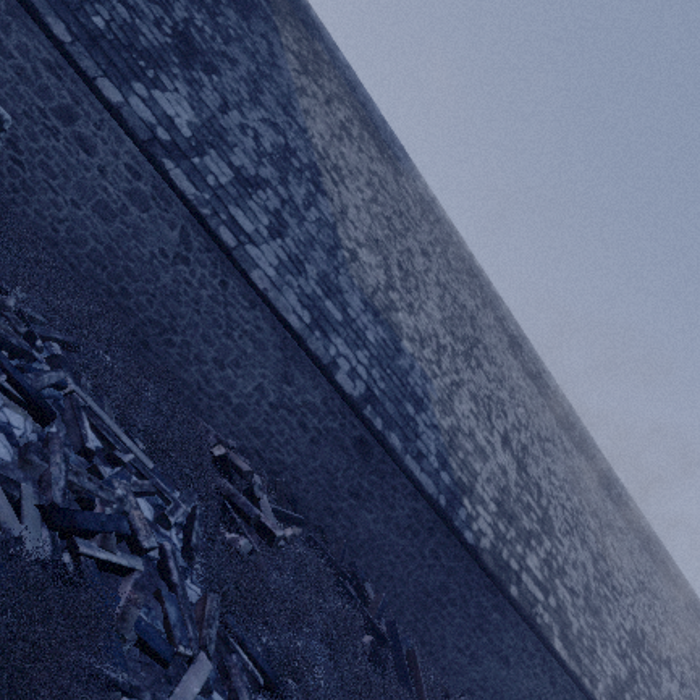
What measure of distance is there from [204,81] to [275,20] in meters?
4.26

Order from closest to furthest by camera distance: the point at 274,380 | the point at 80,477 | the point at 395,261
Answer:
the point at 80,477
the point at 274,380
the point at 395,261

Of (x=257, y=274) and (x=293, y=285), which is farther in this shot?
(x=293, y=285)

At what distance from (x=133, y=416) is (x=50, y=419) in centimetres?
206

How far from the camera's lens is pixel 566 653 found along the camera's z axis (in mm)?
13177

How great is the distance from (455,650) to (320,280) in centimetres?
957

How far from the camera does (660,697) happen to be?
16258mm

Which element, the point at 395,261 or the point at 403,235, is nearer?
the point at 395,261

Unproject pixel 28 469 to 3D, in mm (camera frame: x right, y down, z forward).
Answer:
(-3016, 1126, 4723)

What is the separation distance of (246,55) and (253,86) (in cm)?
87

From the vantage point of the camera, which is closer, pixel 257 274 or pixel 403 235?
pixel 257 274

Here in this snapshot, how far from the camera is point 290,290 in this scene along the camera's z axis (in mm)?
10541

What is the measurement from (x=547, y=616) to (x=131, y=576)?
1197 centimetres

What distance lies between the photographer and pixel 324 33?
15576 mm

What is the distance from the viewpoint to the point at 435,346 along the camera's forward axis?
13.8m

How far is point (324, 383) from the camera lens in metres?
10.8

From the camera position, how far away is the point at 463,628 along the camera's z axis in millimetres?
12457

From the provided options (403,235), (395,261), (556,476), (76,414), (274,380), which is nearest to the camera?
(76,414)

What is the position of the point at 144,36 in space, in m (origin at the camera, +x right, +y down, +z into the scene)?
(-3.96, -6.01, 10.11)

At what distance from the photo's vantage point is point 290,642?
6.35 meters

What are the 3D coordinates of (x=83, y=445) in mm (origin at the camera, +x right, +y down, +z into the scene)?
(-2991, 1075, 5676)

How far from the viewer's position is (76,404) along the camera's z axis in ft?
20.3

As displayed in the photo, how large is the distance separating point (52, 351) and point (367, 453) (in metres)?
6.52
